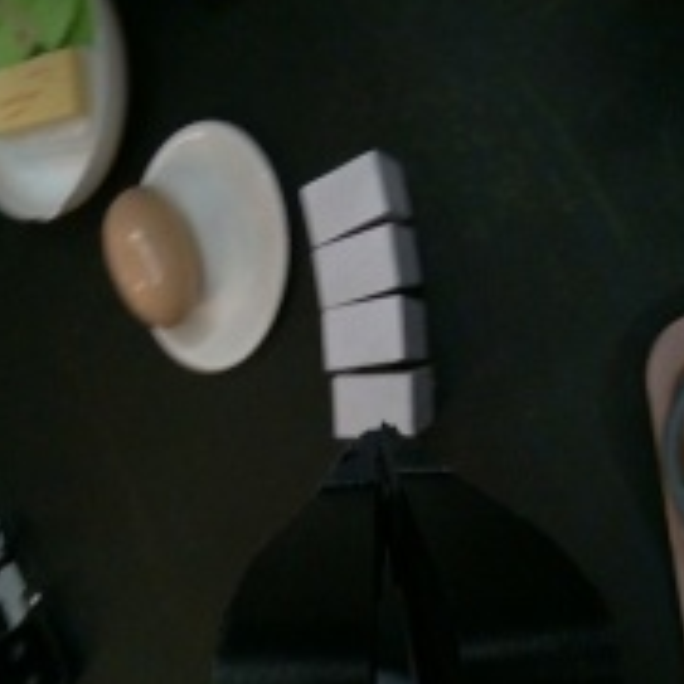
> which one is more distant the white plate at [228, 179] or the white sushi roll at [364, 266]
white plate
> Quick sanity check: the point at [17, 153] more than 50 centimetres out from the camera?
No
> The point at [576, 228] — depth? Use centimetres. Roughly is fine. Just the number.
27
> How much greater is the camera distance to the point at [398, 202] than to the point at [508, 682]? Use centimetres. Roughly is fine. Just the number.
22
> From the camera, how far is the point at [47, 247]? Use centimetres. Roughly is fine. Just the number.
40
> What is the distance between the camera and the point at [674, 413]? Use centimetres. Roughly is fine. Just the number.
24
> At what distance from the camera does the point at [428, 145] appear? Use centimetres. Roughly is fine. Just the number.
30
